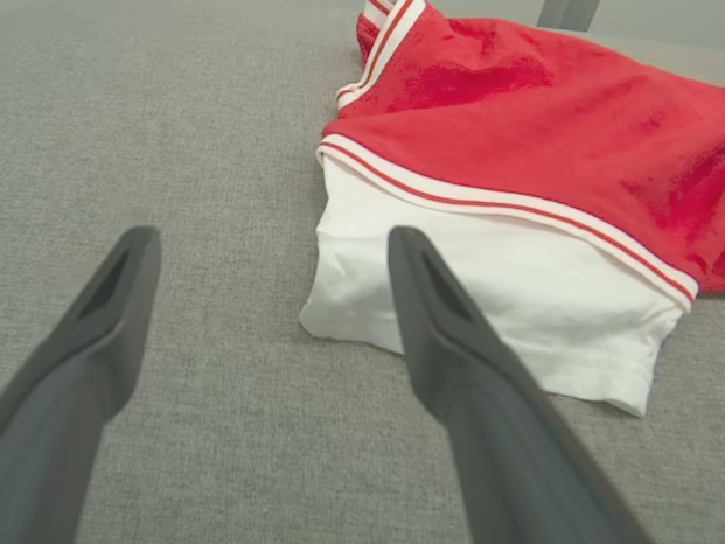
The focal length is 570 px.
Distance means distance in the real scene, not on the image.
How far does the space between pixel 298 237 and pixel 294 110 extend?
10.7 cm

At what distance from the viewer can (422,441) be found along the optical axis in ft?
0.679

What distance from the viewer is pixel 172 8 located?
0.433 m

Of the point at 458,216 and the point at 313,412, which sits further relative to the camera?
the point at 458,216

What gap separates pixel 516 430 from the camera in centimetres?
7.2

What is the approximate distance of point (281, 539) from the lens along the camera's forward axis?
0.599 feet

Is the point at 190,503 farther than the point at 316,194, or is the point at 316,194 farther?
the point at 316,194

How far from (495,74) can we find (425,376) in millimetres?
260

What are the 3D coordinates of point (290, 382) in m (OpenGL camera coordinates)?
(-0.026, -0.040, -0.209)

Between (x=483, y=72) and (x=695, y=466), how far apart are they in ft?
0.646

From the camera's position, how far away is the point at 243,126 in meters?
0.304

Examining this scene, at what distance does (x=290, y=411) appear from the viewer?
0.667 feet

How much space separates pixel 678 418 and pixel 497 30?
21.5 cm

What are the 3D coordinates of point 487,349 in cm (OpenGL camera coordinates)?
(1.6, -1.0, -8.0)

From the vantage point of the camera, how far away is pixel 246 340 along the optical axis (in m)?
0.215

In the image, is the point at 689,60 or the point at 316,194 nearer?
the point at 316,194

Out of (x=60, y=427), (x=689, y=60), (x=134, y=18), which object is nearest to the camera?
(x=60, y=427)

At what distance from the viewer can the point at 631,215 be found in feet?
0.836

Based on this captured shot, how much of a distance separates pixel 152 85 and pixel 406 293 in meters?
0.290

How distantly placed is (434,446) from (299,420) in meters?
0.046

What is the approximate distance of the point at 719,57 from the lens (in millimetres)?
498

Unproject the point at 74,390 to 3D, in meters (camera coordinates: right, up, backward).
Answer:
(-0.036, -0.015, -0.069)

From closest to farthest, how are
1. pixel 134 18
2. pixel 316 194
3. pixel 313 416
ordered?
pixel 313 416 → pixel 316 194 → pixel 134 18
